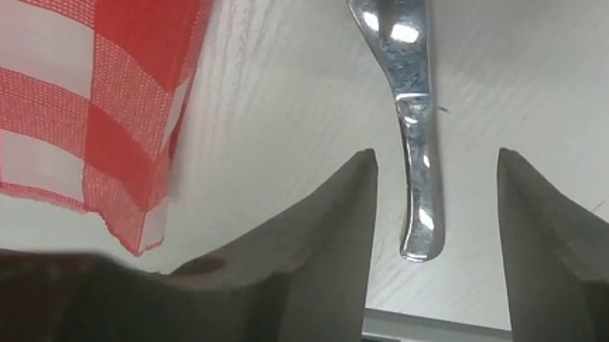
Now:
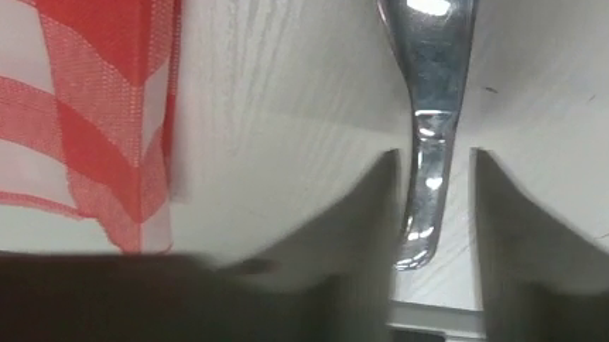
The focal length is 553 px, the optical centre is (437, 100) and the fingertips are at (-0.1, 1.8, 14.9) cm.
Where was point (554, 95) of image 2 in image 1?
[495, 116]
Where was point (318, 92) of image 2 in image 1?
[309, 98]
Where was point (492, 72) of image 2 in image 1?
[444, 94]
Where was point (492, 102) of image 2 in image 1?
[445, 120]
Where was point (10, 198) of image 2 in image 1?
[22, 191]
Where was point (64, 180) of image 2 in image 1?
[79, 175]
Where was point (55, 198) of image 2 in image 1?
[66, 192]
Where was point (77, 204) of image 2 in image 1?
[85, 198]
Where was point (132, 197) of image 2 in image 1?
[143, 188]
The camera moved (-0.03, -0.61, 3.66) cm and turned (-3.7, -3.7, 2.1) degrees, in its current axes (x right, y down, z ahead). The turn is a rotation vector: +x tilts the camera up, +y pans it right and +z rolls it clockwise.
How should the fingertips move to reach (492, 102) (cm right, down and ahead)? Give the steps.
In image 1: (445, 120)
Lens distortion: small
With the camera's turn undone = (445, 120) rotated by (3.7, 3.7, -2.1) degrees = (481, 83)
Parallax in y = 83 − 102 = -19 px
Pixels from centre = 83 − 100 = -17 px
Depth = (focal length × move down − pixels from centre × move ahead) / parallax = (553 × (-0.61) − (-17) × 3.66) / (-19) = (-337.33 − (-62.22)) / (-19) = -275.11 / (-19) = 14.5 cm
Right of the camera = (x − centre x) × depth / focal length = (492 − 437) × 14.5 / 553 = 1.4 cm
Down from the camera = (y − centre y) × depth / focal length = (102 − 100) × 14.5 / 553 = 0.1 cm
From the fingertips = (right, down, depth) − fingertips = (1.4, 0.1, 14.5) − (-0.1, 1.8, 14.9) = (1.5, -1.7, -0.4) cm
If I closed now, would that point be between the fingertips? maybe
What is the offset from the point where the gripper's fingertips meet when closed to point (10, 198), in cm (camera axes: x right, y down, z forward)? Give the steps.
In image 1: (22, 191)
Lens distortion: small
With the camera's turn undone = (22, 191) rotated by (3.7, 3.7, -2.1) degrees = (81, 165)
Parallax in x = 81 − 10 = 71 px
Pixels from centre = 81 − 437 = -356 px
Depth = (focal length × move right − pixels from centre × move ahead) / parallax = (553 × (-0.03) − (-356) × 3.66) / 71 = (-16.59 − (-1302.96)) / 71 = 1286.37 / 71 = 18.1 cm
Right of the camera ≈ -14.2 cm
Down from the camera ≈ 3.2 cm
From the fingertips = (right, down, depth) − fingertips = (-14.2, 3.2, 18.1) − (-0.1, 1.8, 14.9) = (-14.1, 1.4, 3.2) cm
If I closed now, would that point be between the fingertips? no
